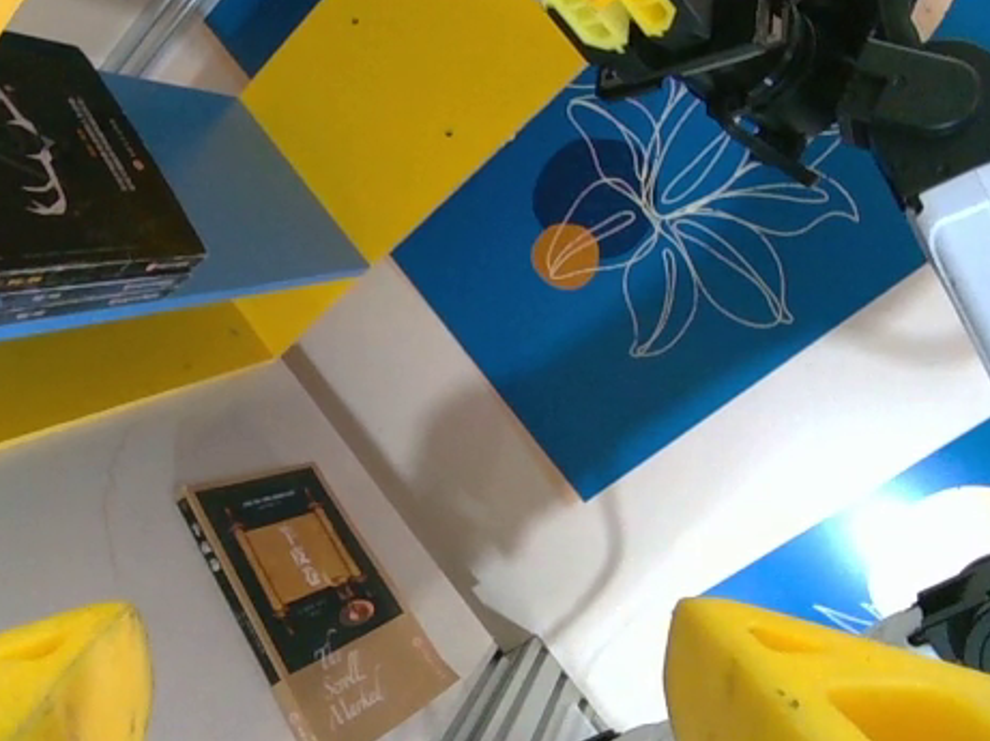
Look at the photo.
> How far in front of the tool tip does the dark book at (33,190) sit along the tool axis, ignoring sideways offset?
~302 millimetres.
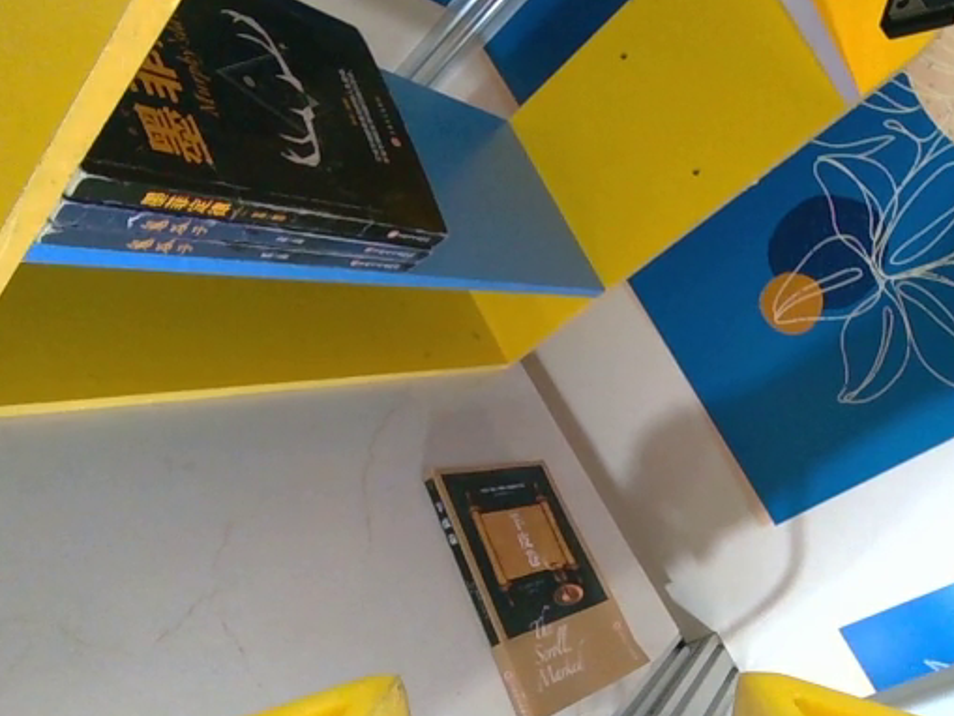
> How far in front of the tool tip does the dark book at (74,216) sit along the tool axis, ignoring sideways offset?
~210 millimetres.
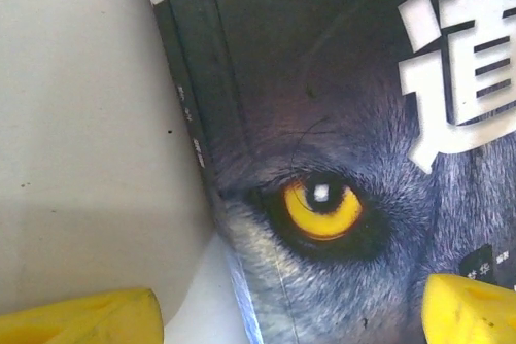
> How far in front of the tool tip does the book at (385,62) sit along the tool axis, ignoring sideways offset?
~14 millimetres.
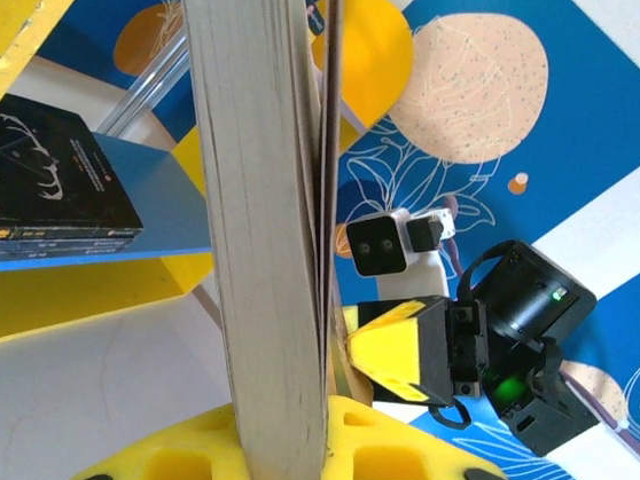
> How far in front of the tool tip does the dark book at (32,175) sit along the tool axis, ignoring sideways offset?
~280 millimetres.
